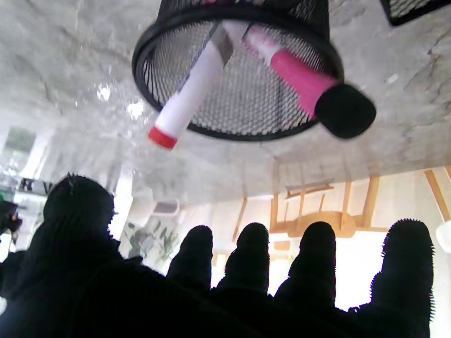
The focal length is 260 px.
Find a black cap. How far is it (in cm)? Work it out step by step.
Location: (345, 109)
Edge pixels: (324, 92), (365, 130)
Apparent size = √((365 - 324)² + (130 - 92)²) = 56 px
Physical size ≈ 1.8 cm
Depth = focal length × physical size / apparent size = 260 × 1.8 / 56 = 8.4 cm
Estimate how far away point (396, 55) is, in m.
0.208
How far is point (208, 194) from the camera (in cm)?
81.0
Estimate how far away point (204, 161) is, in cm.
50.2
